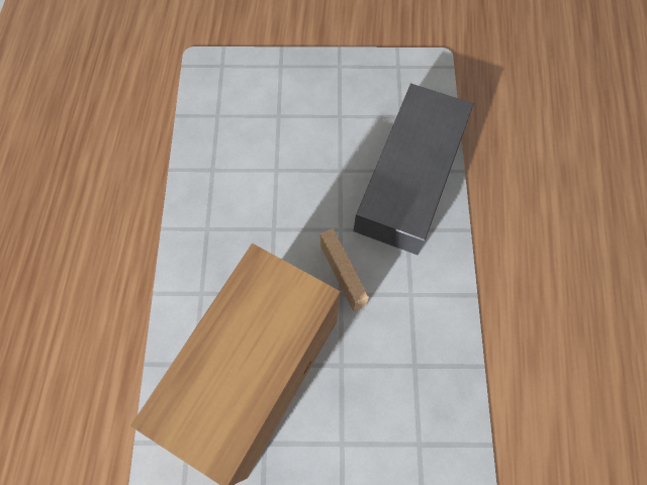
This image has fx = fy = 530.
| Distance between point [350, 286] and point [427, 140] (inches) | 5 |
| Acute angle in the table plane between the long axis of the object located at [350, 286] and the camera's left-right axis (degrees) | 65 |
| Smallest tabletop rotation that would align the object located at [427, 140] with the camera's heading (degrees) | 22 |
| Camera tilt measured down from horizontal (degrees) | 69 |
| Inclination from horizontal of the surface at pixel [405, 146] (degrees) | 0 |
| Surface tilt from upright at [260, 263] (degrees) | 90 |
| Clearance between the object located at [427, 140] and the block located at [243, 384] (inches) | 3 |
